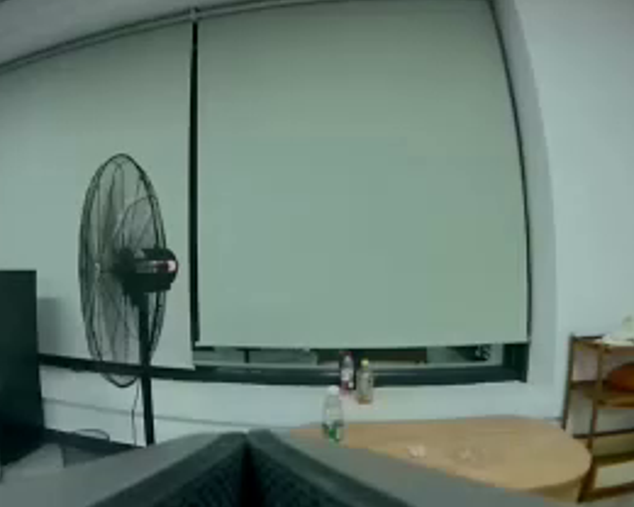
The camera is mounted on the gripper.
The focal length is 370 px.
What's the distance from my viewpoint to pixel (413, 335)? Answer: 185.9 centimetres
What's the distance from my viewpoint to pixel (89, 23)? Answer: 185.0 centimetres
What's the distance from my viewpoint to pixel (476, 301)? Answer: 186.0 centimetres
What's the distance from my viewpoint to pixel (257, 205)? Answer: 189.3 centimetres
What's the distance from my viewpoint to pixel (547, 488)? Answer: 86.5 centimetres
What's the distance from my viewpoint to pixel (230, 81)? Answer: 192.0 centimetres
